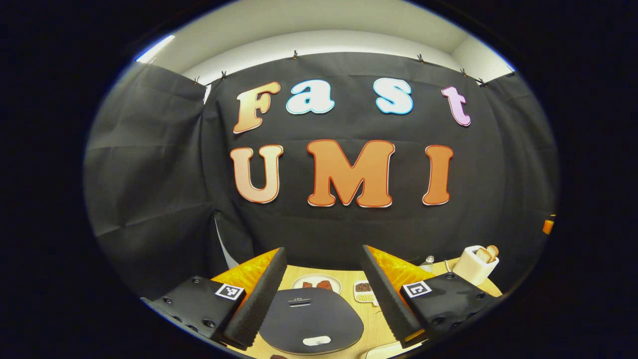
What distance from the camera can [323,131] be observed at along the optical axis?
637 millimetres

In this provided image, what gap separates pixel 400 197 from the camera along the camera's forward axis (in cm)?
58.3

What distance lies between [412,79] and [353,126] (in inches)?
17.12

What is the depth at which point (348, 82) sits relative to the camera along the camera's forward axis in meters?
0.59

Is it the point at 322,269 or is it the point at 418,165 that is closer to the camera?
the point at 418,165

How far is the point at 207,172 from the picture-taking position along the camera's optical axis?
81.0 centimetres

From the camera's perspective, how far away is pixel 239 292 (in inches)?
2.38

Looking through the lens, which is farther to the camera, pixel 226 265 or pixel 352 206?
pixel 226 265

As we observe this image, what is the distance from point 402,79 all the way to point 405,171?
503 millimetres

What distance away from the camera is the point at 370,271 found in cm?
11.2

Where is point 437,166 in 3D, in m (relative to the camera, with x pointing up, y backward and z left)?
(0.078, -0.533, -0.491)

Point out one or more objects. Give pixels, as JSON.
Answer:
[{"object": "rice cooker", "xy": [312, 319]}, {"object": "white holder", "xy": [476, 265]}, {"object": "pale button", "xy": [316, 340]}]

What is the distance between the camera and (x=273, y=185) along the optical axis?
0.72m

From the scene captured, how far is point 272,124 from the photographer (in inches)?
27.31

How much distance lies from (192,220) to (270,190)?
0.53m

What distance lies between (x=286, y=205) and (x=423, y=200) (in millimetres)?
609

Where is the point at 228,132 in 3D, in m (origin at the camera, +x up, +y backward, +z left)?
(0.325, -0.759, 0.526)

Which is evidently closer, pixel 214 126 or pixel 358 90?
pixel 358 90
